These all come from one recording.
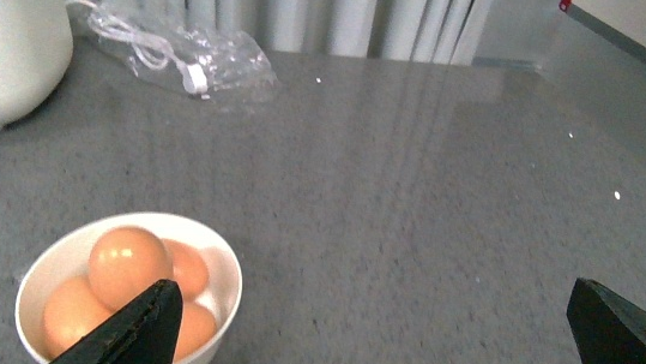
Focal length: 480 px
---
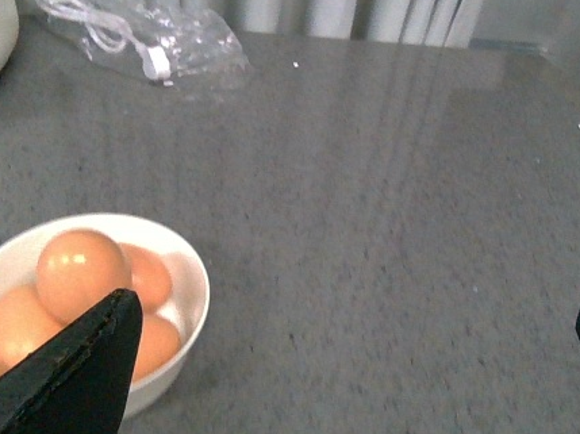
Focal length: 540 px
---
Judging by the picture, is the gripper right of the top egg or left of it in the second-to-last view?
Right
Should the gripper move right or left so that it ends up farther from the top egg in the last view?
Right
